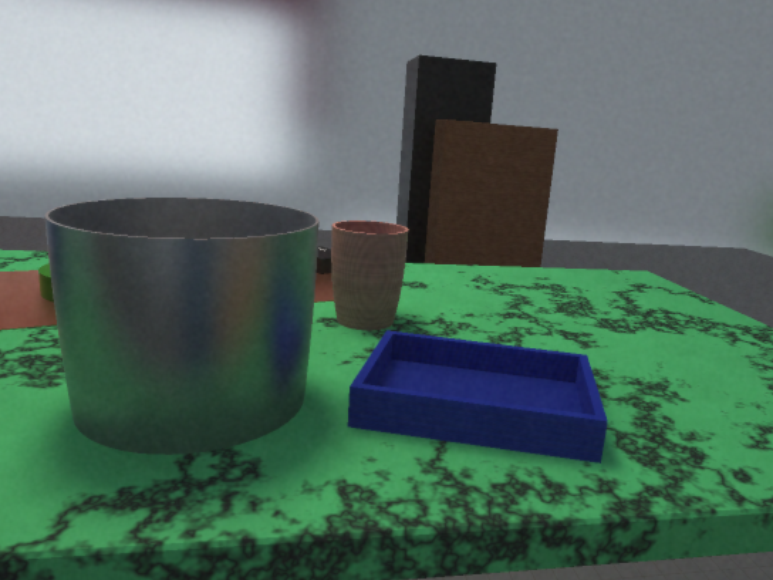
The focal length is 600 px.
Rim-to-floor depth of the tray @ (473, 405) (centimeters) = 2.2 cm
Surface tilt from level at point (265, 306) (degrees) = 88°
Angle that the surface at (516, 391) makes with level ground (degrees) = 0°
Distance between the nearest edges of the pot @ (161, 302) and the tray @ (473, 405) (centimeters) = 3.4 cm
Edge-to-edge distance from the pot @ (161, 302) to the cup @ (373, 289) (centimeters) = 9.9 cm
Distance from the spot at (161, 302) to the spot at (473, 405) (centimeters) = 18.8 cm
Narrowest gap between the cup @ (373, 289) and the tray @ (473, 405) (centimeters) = 7.3 cm
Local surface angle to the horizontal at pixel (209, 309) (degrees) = 88°
